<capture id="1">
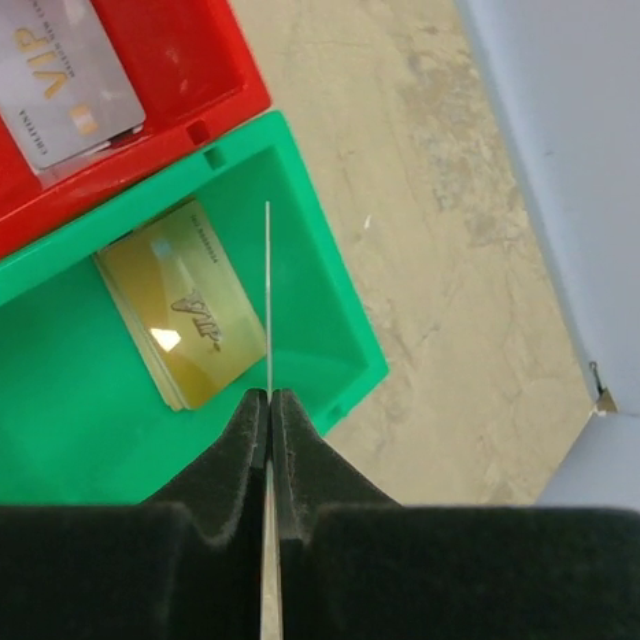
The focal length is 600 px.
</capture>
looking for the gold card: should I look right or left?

left

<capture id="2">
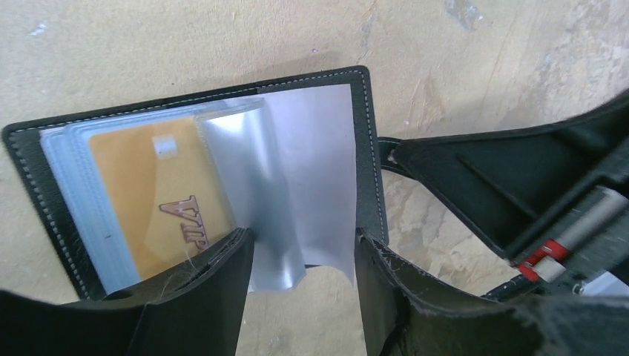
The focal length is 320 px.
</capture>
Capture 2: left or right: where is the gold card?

left

